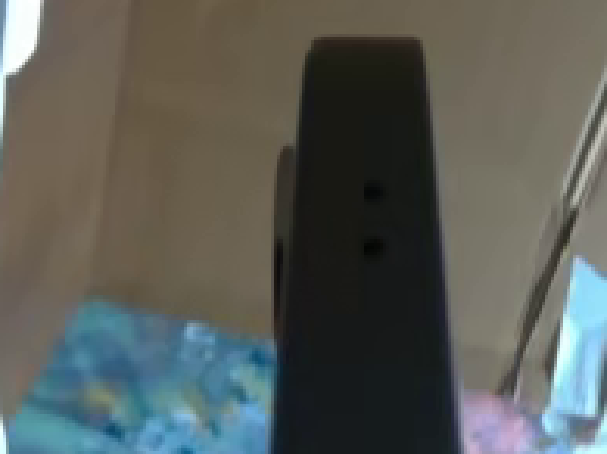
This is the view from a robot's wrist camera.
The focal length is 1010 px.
Which object has the greater depth, the spot at pixel <437, 356> or the spot at pixel <546, 119>?
=> The spot at pixel <546, 119>.
dist the spot at pixel <546, 119> to the spot at pixel <558, 110>? (in inches)
=> 0.5 inches.
Report the depth value at the spot at pixel <484, 356>. (in inches)
=> 40.3 inches.
